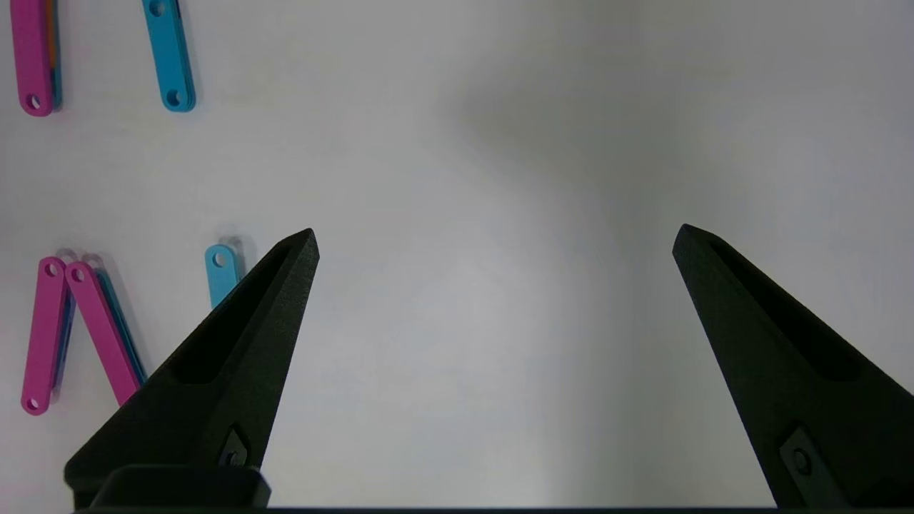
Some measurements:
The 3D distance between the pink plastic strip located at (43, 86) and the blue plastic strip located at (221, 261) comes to 15.1 centimeters.
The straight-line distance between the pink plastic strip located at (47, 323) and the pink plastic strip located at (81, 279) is 4.4 centimeters.
